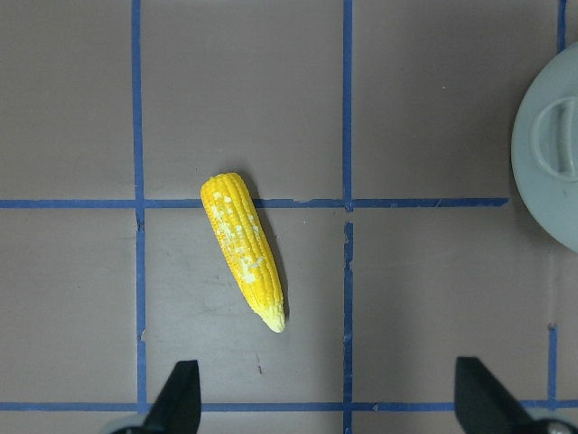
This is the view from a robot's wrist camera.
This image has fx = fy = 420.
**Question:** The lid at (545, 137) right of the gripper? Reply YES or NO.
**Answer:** YES

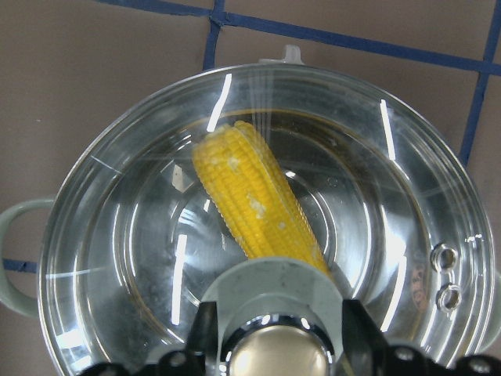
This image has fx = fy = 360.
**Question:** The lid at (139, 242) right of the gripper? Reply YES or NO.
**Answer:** NO

